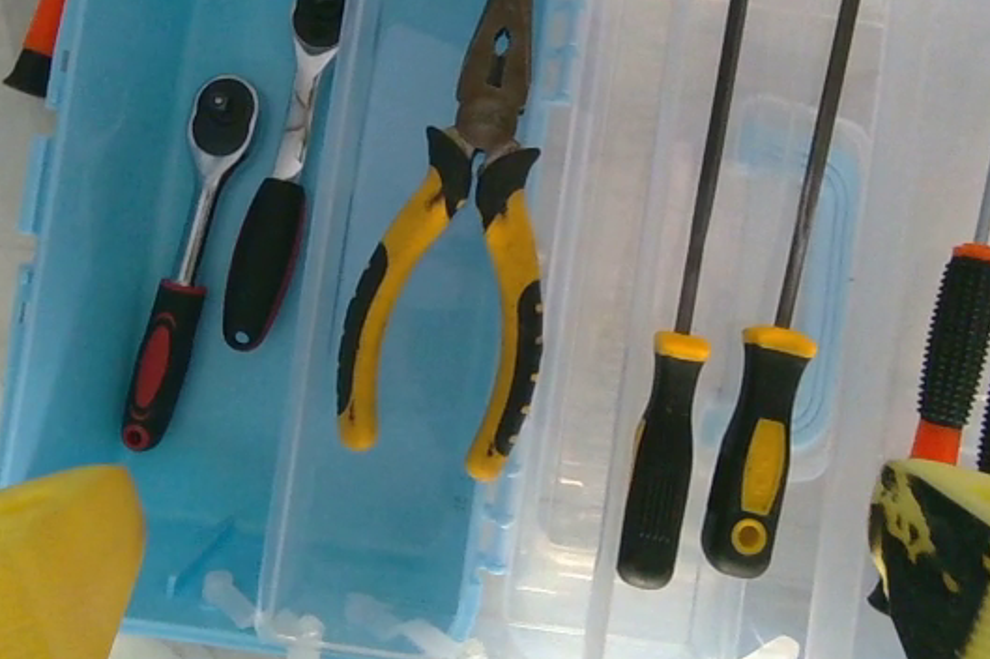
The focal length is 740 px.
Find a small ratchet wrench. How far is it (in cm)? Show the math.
Position in the image: (221, 130)
Edge pixels: (131, 447), (235, 78)
Size in pixels = sqrt((235 - 131)**2 + (447 - 78)**2) = 383 px
Actual size ~ 14.9 cm
Distance from the camera = focal length * actual size / size in pixels = 740 * 14.9 / 383 = 28.8 cm
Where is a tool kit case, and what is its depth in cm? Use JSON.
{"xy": [307, 549], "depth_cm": 21.0}
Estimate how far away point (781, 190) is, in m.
0.30
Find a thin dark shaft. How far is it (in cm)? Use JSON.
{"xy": [848, 12], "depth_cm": 19.2}
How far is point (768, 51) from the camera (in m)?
0.30
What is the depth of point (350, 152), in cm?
21.5
